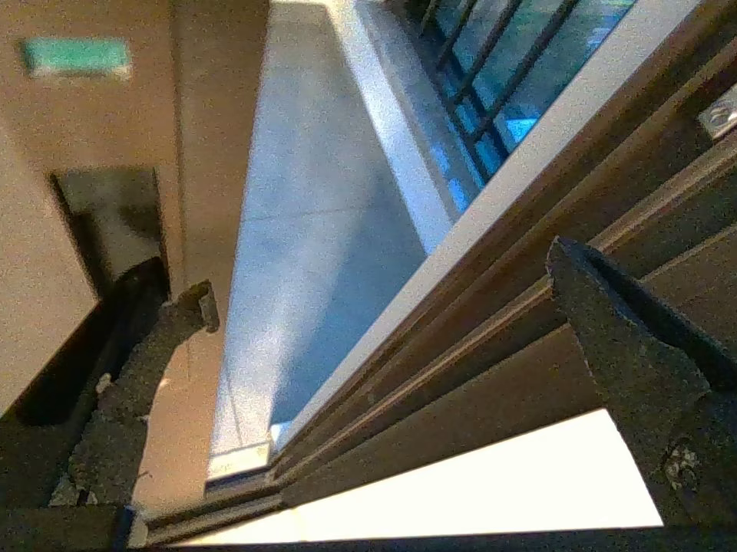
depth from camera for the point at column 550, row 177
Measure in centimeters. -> I'd estimate 25.2 centimeters.
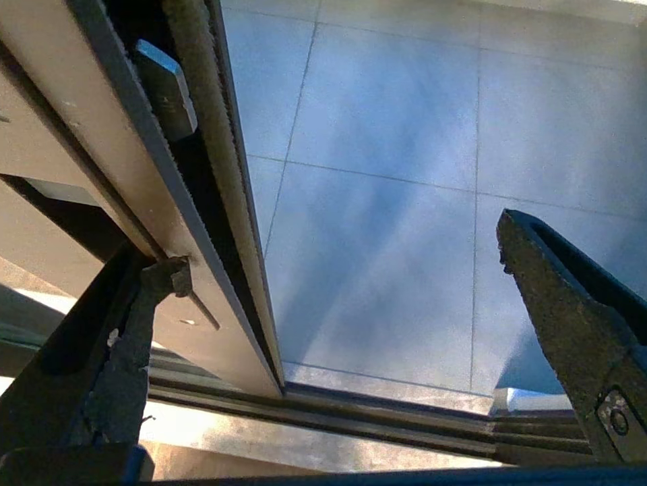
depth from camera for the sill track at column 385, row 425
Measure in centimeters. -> I'd estimate 111.1 centimeters.
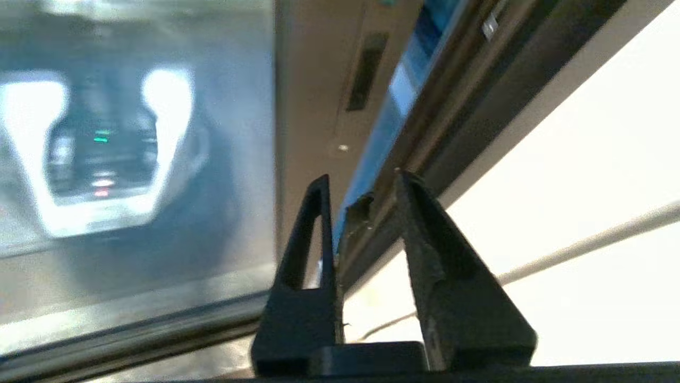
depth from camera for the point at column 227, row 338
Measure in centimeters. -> I'd estimate 110.0 centimeters.
